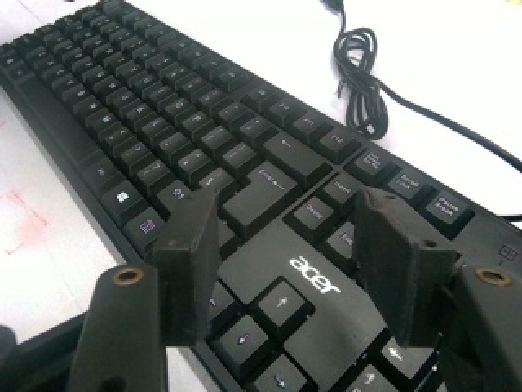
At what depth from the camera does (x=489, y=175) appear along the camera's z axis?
190 millimetres

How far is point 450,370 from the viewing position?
68mm

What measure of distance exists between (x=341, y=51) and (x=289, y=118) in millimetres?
100

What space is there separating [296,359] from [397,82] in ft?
0.660

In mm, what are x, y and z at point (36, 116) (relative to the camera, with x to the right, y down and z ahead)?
(-145, -51, 225)

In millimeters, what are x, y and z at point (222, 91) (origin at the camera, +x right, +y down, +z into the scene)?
(-24, -66, 222)

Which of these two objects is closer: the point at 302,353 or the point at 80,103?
the point at 302,353

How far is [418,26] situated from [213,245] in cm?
28.7

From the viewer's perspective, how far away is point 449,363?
0.069 metres

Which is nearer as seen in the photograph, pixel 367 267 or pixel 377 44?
pixel 367 267

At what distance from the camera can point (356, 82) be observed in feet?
0.746

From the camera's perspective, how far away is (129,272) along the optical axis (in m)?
0.071

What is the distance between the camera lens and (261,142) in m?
0.188

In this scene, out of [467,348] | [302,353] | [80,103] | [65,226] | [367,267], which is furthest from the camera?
[80,103]

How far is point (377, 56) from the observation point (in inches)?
10.56

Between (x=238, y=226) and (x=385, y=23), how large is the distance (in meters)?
0.238

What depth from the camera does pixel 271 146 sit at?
0.182 meters

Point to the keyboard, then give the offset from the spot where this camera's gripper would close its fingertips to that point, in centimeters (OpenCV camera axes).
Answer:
(157, 115), offset (-6.8, -5.4, 9.5)

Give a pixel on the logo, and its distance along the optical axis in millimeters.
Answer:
(315, 275), 143 millimeters
